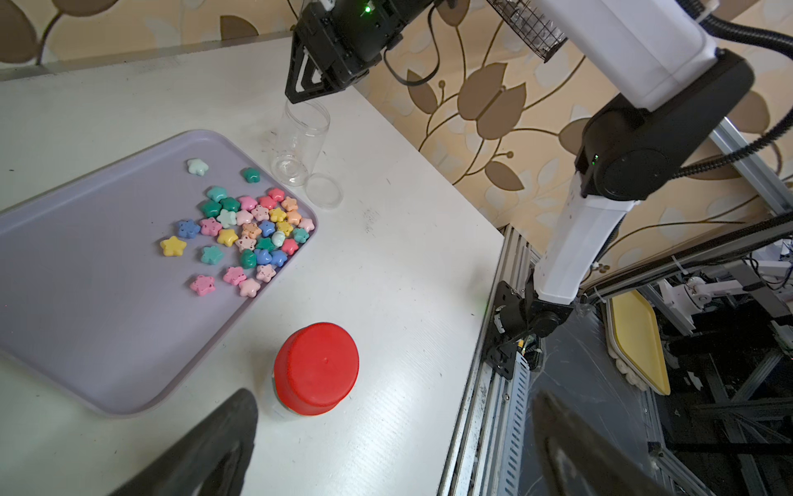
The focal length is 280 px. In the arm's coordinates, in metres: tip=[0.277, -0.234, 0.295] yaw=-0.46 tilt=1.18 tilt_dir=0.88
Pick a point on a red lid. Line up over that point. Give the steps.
Red lid: at (315, 373)
Where the gripper would land: (265, 448)
Offset right in the picture ≈ 0.007 m
Offset up in the picture ≈ 0.042 m
Picture right, in the arm's axes = (cos(yaw), sin(yaw)) = (cos(-0.46), sin(-0.46)) = (0.896, -0.444)
Picture up, in the arm's axes = (-sin(yaw), cos(yaw)) = (0.444, 0.896)
Move = offset right * picture right + offset up * picture up = 0.007 * (0.896, -0.444) + 0.042 * (0.444, 0.896) = (0.025, 0.035) m
Goal = tip + move = (0.277, -0.234) + (0.025, 0.035) = (0.302, -0.199) m
Length of the move = sqrt(0.025^2 + 0.035^2) = 0.043 m
Lined up to begin with (within 0.02 m)? 0.043 >= 0.02, so no
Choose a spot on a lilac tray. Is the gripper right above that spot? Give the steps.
Lilac tray: at (105, 321)
Where the gripper would land: (265, 448)
Offset right in the picture ≈ -0.175 m
Offset up in the picture ≈ 0.091 m
Picture right, in the arm's axes = (cos(yaw), sin(yaw)) = (cos(-0.46), sin(-0.46)) = (0.896, -0.444)
Picture up, in the arm's axes = (-sin(yaw), cos(yaw)) = (0.444, 0.896)
Move = offset right * picture right + offset up * picture up = -0.175 * (0.896, -0.444) + 0.091 * (0.444, 0.896) = (-0.116, 0.159) m
Goal = tip + move = (0.277, -0.234) + (-0.116, 0.159) = (0.161, -0.075) m
Length of the move = sqrt((-0.116)^2 + 0.159^2) = 0.197 m
Lined up (within 0.02 m)? 0.197 >= 0.02, so no
